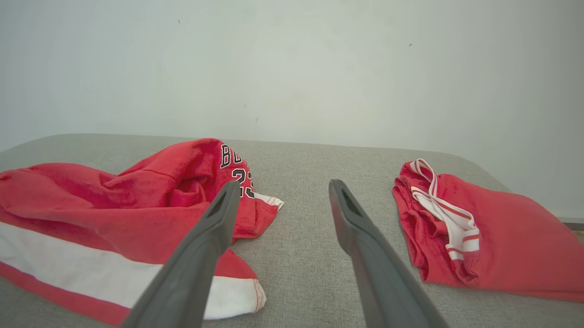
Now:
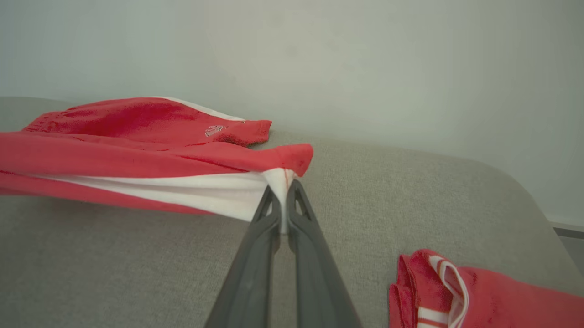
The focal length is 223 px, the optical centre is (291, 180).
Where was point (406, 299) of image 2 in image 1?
[404, 191]
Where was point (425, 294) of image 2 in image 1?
[413, 183]
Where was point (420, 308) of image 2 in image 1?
[412, 188]
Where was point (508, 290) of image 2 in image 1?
[462, 181]
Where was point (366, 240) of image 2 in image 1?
[372, 176]
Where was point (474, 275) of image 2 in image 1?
[439, 175]
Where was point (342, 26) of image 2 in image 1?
[332, 78]
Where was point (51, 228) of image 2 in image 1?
hidden
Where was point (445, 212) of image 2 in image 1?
hidden
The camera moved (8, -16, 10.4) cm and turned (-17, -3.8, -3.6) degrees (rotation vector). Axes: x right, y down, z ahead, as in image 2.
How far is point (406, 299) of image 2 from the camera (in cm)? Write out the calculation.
Match in image 1: (404, 191)
Lens distortion: small
With the camera's turn undone = (404, 191) rotated by (17, 3.8, 3.6) degrees = (428, 131)
Parallax in y = 131 - 299 = -168 px
Pixels from centre = 131 - 180 = -49 px
Depth = (focal length * move down - pixels from centre * move ahead) / parallax = (223 * (-16) - (-49) * 10.4) / (-168) = (-3568 - (-509.6)) / (-168) = -3058.4 / (-168) = 18.2 cm
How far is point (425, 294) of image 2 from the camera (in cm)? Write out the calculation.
Match in image 1: (413, 183)
Lens distortion: small
With the camera's turn undone = (413, 183) rotated by (17, 3.8, 3.6) degrees = (440, 123)
Parallax in y = 123 - 294 = -171 px
Pixels from centre = 123 - 180 = -57 px
Depth = (focal length * move down - pixels from centre * move ahead) / parallax = (223 * (-16) - (-57) * 10.4) / (-171) = (-3568 - (-592.8)) / (-171) = -2975.2 / (-171) = 17.4 cm
